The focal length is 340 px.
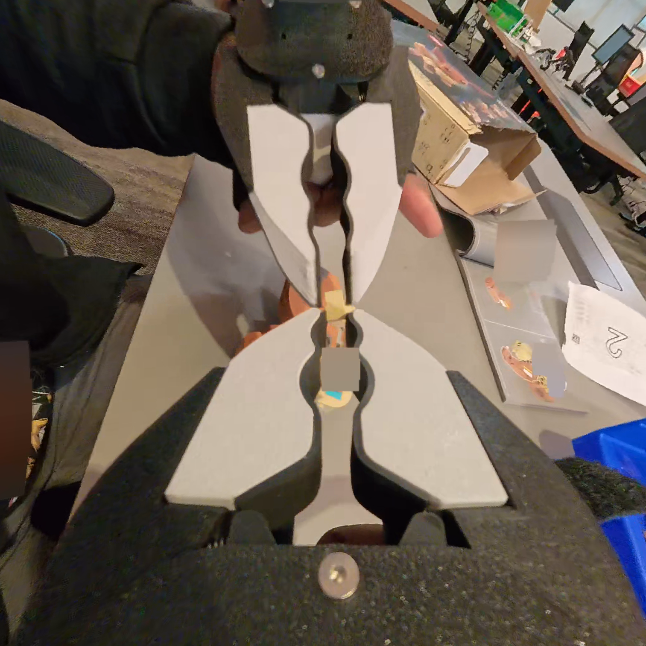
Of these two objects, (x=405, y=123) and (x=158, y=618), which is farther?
(x=405, y=123)

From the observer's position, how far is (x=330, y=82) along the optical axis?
0.162m

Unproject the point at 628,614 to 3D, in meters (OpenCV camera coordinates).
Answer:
(0.044, 0.042, 0.046)

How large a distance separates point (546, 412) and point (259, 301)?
302 millimetres

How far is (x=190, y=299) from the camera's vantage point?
24.8 centimetres

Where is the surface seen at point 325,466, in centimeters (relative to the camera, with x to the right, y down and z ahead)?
(0.3, 9.4, 21.9)

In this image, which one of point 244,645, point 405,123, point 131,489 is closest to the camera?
point 244,645

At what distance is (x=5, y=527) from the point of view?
0.255 m

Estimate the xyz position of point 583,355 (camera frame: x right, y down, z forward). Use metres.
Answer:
(0.325, 0.041, 0.411)

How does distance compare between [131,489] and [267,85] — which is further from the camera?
[267,85]

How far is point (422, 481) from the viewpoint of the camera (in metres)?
0.065

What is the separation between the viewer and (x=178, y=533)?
2.26 inches

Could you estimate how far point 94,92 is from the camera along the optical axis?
25.0 centimetres

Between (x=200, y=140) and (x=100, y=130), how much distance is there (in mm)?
83

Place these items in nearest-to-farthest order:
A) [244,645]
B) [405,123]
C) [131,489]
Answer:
[244,645] → [131,489] → [405,123]

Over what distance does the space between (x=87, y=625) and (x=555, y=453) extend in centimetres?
37.1

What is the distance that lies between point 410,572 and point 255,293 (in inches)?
9.52

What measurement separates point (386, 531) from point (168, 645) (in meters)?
0.072

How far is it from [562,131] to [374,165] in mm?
2931

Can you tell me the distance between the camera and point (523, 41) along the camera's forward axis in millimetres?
3046

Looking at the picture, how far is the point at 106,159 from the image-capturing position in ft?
4.594

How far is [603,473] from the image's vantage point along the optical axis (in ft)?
0.316
